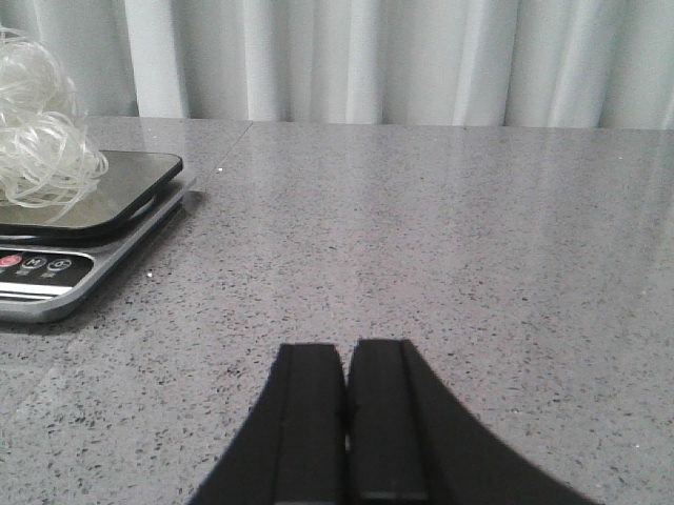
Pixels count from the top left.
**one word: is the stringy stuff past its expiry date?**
Unknown

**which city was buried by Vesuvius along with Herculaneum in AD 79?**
Pompeii

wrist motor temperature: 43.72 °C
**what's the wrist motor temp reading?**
The wrist motor is reading 43.72 °C.

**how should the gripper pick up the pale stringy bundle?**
Close slowly and grip it lightly, since the thin strands could snap or pull loose.

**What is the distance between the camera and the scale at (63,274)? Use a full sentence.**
Along the camera's viewing axis, the scale at (63,274) is 28 centimetres out.

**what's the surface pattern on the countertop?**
Fine dark speckles

